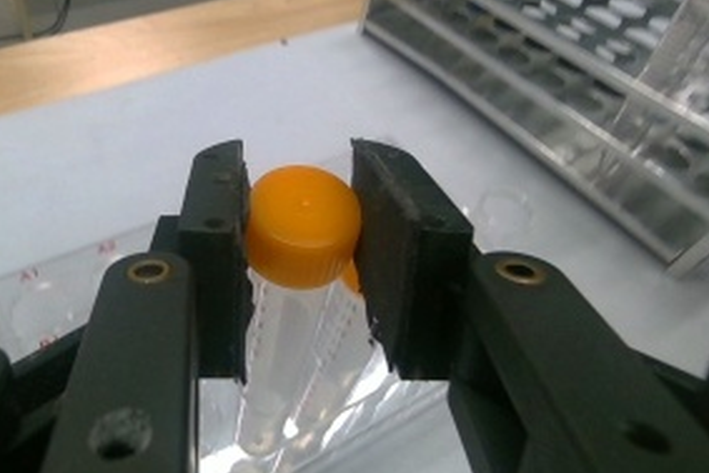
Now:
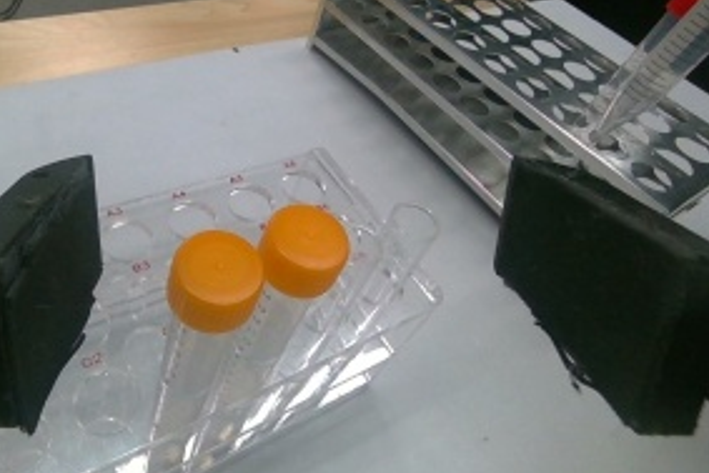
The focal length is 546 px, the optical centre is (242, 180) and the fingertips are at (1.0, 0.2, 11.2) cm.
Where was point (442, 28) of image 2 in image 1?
out of view
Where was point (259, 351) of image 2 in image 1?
[342, 364]
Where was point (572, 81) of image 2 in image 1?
[658, 40]
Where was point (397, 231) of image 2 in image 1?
[485, 224]
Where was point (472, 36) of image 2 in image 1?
[538, 2]
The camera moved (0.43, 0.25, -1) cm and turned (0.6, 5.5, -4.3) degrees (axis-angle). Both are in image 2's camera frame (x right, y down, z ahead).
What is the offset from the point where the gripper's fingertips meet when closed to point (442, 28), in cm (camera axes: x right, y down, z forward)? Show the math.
Match in image 1: out of view, so can't triangulate
Depth ≈ 31.7 cm
Right of the camera = (x - centre x) × depth / focal length = (442 - 242) × 31.7 / 546 = 11.6 cm
Down from the camera = (y - centre y) × depth / focal length = (28 - 180) × 31.7 / 546 = -8.8 cm
From the fingertips = (right, down, depth) - fingertips = (11.6, -8.8, 31.7) - (1.0, 0.2, 11.2) = (10.6, -9.0, 20.5) cm
Between the fingers? no
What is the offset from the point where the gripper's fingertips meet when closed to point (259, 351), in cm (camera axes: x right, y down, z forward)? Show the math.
Match in image 1: (342, 364)
Lens distortion: small
Without the rotation = (342, 364) rotated by (-0.6, -5.5, 4.3) degrees = (275, 373)
Disparity in y = 373 - 351 = 22 px
Pixels from centre = 373 - 180 = 193 px
Depth = (focal length × move down - pixels from centre × move ahead) / disparity = (546 × 0.25 - 193 × (-1)) / 22 = (136.5 - (-193)) / 22 = 329.5 / 22 = 15.0 cm
Right of the camera = (x - centre x) × depth / focal length = (259 - 242) × 15.0 / 546 = 0.5 cm
Down from the camera = (y - centre y) × depth / focal length = (351 - 180) × 15.0 / 546 = 4.7 cm
From the fingertips = (right, down, depth) - fingertips = (0.5, 4.7, 15.0) - (1.0, 0.2, 11.2) = (-0.5, 4.5, 3.8) cm
Between the fingers? no
